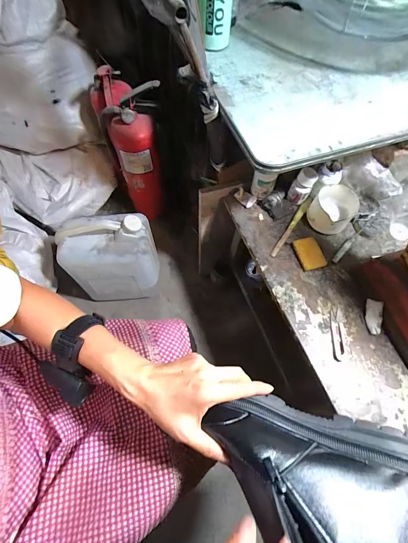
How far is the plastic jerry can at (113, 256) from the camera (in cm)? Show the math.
Edge pixels: (55, 255), (158, 255)
True size parallel to the image plane ≈ 29.7 cm
Apparent size = 158 - 55 = 103 px
Focal length ≈ 280 px
Depth = focal length × true size / apparent size = 280 × 29.7 / 103 = 80.7 cm
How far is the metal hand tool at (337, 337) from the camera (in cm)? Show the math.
Edge pixels: (333, 306), (340, 362)
True size parallel to the image plane ≈ 10.5 cm
Apparent size = √((340 - 333)² + (362 - 306)²) = 56 px
Depth = focal length × true size / apparent size = 280 × 10.5 / 56 = 52.5 cm
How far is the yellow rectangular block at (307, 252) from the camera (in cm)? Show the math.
Edge pixels: (301, 238), (317, 269)
True size parallel to the image plane ≈ 7.2 cm
Apparent size = √((317 - 301)² + (269 - 238)²) = 35 px
Depth = focal length × true size / apparent size = 280 × 7.2 / 35 = 57.6 cm
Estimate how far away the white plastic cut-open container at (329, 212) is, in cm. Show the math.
Edge pixels: (348, 187), (317, 232)
True size parallel to the image plane ≈ 11.9 cm
Apparent size = √((348 - 317)² + (232 - 187)²) = 55 px
Depth = focal length × true size / apparent size = 280 × 11.9 / 55 = 60.6 cm
